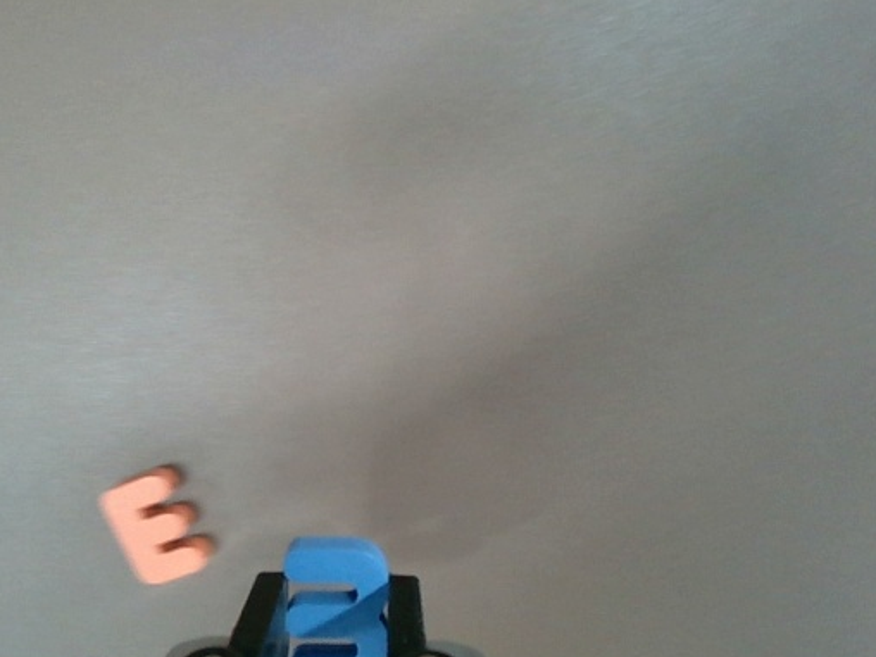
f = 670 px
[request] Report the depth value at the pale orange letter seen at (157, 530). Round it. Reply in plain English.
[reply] Depth: 19 cm.
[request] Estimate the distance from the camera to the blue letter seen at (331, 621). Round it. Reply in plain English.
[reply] Approximately 15 cm.
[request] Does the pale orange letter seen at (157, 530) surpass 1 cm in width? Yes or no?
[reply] Yes
